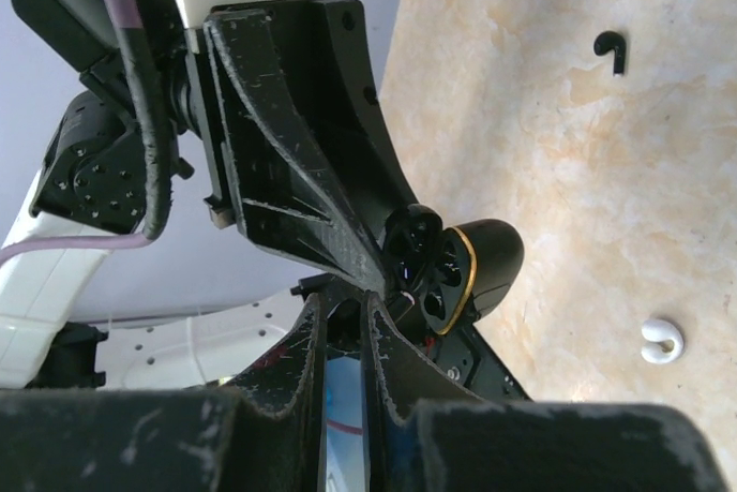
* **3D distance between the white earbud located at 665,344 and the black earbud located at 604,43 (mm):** 199
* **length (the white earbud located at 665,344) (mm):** 26
